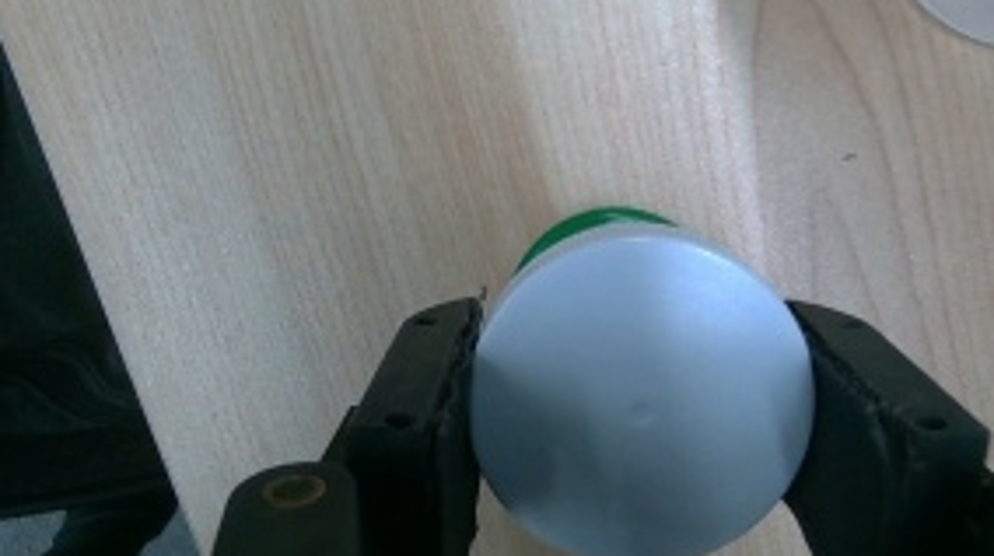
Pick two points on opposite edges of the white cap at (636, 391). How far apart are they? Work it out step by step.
True span ≈ 3.9 cm
Edges: (474, 391), (813, 391)
Span in the image = 813 - 474 = 339 px
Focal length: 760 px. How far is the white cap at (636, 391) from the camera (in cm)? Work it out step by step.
Depth = focal length · true span / span in the image = 760 · 3.9 / 339 = 8.7 cm
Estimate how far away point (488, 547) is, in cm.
15.0
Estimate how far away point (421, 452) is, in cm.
7.3
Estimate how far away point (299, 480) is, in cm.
7.1
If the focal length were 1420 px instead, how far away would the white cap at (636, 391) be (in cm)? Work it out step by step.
Depth = focal length · true span / span in the image = 1420 · 3.9 / 339 = 16.3 cm
